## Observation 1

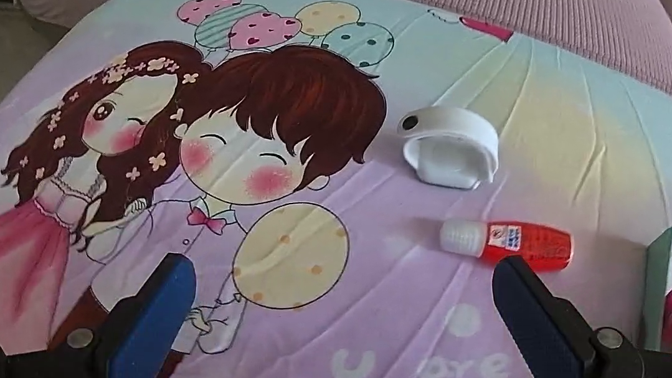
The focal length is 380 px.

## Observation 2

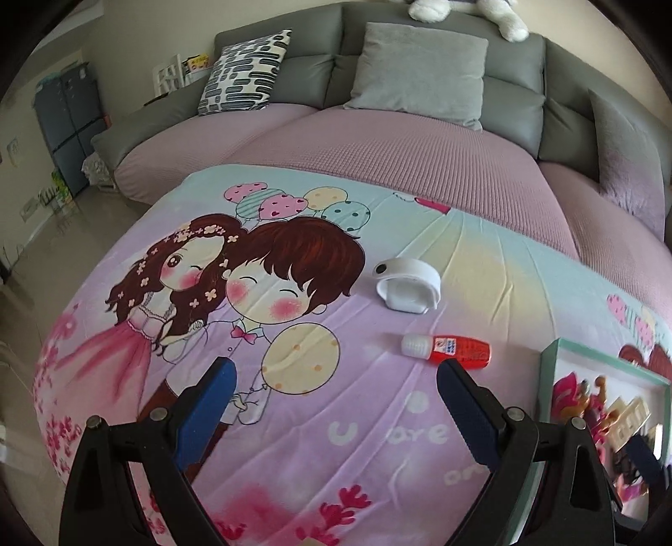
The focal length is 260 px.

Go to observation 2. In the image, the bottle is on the right.
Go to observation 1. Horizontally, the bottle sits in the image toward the right.
